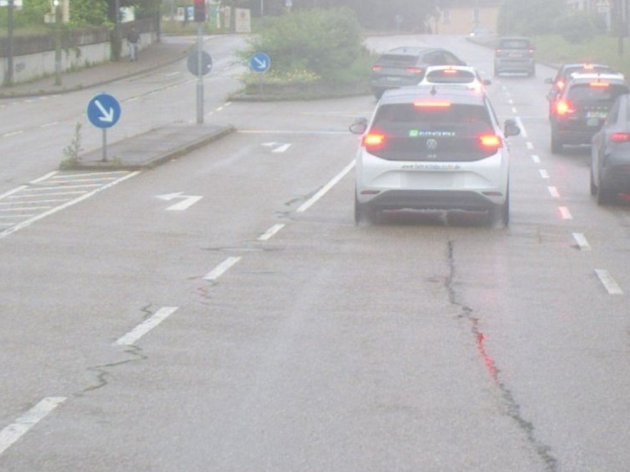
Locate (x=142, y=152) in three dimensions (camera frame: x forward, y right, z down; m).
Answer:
(47.64, -2.84, -1.35)

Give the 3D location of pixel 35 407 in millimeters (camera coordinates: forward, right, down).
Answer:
(14237, -1371, 832)

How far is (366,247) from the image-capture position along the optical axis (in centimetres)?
2693

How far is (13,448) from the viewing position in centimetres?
1262

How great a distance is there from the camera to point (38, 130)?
4808 cm

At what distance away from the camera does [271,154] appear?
48891mm

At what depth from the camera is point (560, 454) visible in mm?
12570

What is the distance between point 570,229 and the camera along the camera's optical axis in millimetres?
30289

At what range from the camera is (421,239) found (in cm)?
2837

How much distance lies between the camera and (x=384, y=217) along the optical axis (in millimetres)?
31969

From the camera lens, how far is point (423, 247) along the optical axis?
27008mm

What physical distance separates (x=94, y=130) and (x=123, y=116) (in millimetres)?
686

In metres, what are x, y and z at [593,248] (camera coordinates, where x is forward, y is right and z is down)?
(27.42, 2.62, 0.12)

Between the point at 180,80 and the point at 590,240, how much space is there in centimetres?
2029
